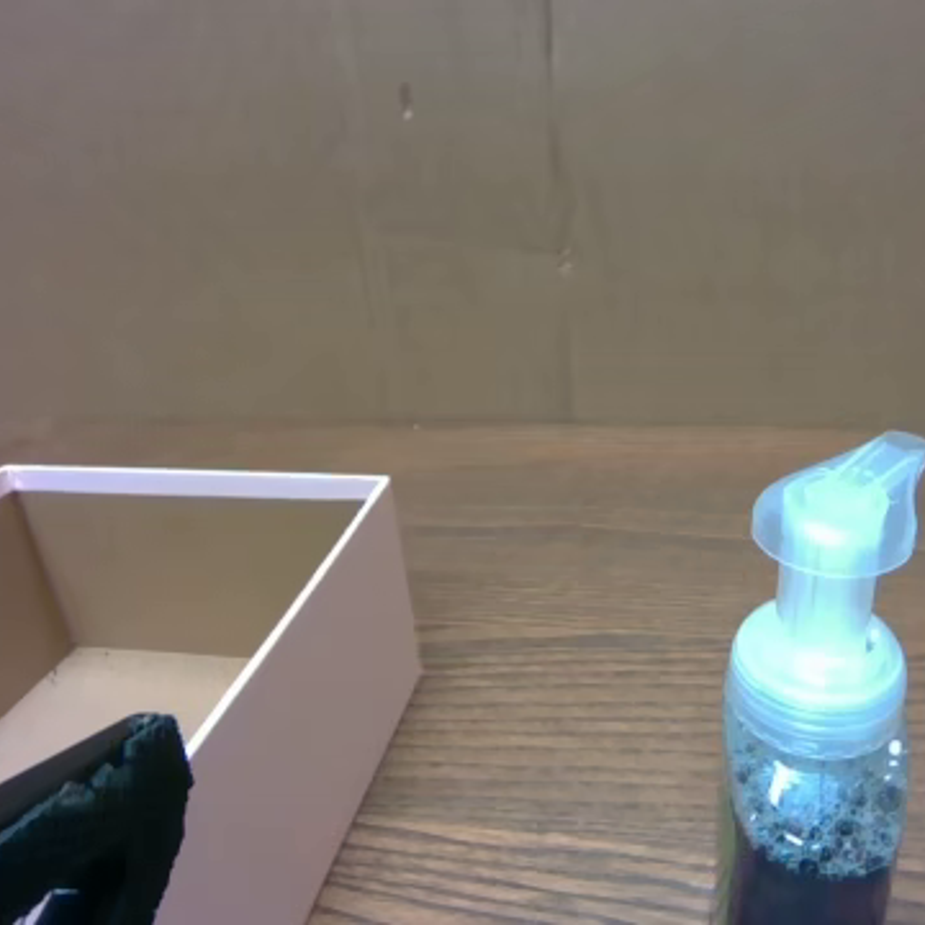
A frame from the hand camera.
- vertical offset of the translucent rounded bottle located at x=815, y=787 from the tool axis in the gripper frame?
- Down 7.3 cm
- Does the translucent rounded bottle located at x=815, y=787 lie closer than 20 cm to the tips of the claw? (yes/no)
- Yes
